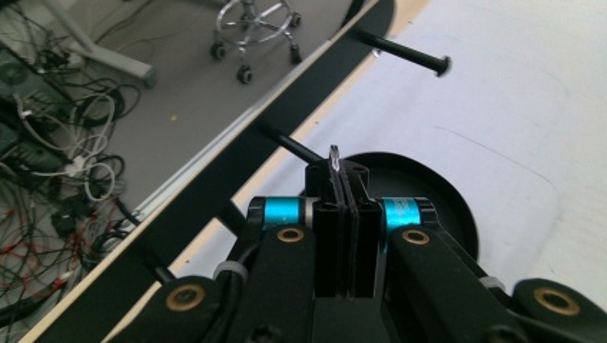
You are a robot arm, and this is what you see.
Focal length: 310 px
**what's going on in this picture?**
a black robot gripper with shiny blue parts is held over a white tabletop next to a black rack with pegs, with a grey floor and tangled cables off to the left.

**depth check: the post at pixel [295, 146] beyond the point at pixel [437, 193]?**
No.

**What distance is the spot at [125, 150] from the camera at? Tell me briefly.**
Depth: 123.2 centimetres.

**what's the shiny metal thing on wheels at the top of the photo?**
it's the wheeled base of a stool or chair.

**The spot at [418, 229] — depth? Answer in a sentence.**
It's about 7.5 centimetres away.

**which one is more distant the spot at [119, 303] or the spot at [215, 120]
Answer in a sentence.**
The spot at [215, 120] lies farther out.

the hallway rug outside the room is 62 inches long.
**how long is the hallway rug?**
the hallway rug is 62 inches long.

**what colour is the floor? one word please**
grey

